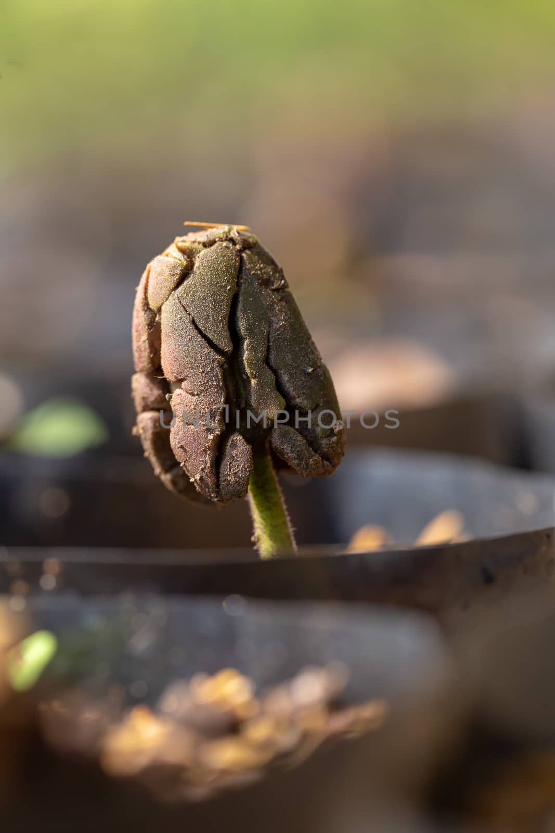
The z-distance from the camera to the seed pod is 11 cm.
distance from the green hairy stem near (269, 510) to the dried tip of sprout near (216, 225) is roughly 3 cm
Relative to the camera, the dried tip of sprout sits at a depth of 11 cm.
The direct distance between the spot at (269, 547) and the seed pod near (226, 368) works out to 2 cm.
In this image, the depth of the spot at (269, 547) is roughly 12 cm.
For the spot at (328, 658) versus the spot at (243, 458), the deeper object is the spot at (328, 658).
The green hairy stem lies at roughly 11 cm from the camera.
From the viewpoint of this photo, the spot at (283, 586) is 12 cm away.
